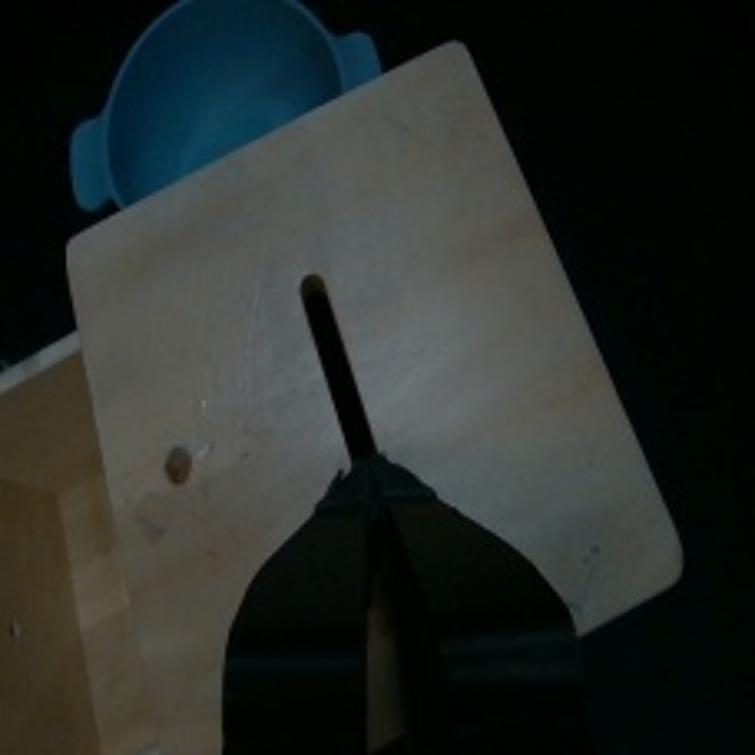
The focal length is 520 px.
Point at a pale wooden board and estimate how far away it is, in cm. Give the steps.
Pixel: (478, 365)
Edge pixels: (120, 529), (585, 327)
Size in pixels = √((585 - 120)² + (529 - 327)²) = 507 px
Actual size ≈ 14.5 cm
Depth = focal length · actual size / size in pixels = 520 · 14.5 / 507 = 14.9 cm
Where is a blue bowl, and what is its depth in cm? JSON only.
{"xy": [203, 81], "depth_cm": 28.3}
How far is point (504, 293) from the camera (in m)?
0.16
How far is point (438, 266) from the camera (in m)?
0.16
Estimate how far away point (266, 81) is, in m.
0.29
